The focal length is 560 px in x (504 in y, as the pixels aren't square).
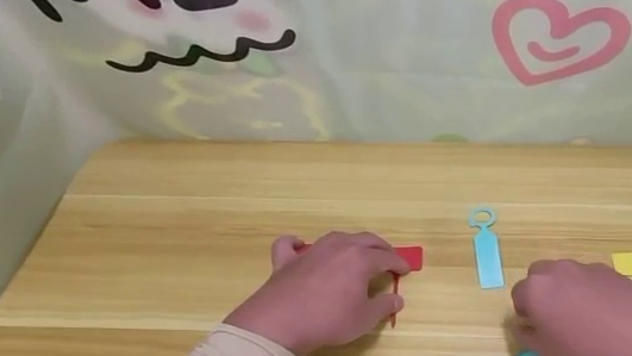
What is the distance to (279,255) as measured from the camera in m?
0.516

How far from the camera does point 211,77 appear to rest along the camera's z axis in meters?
0.636

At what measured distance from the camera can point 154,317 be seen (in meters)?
0.565

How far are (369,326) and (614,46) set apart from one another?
353mm

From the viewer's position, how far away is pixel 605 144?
23.45 inches

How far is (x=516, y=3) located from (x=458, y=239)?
254 millimetres

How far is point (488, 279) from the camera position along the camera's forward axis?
1.681ft

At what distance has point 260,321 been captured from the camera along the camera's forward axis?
416 millimetres

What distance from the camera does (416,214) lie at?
0.588 metres

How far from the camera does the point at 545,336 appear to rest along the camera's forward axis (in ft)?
1.201

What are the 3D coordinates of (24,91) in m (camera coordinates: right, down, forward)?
(-0.265, -0.088, 0.640)

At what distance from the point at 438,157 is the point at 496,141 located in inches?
2.86

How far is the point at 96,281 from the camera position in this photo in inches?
24.34

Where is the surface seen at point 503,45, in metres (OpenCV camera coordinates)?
(0.171, -0.138, 0.502)

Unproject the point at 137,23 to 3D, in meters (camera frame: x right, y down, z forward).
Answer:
(-0.152, -0.153, 0.585)
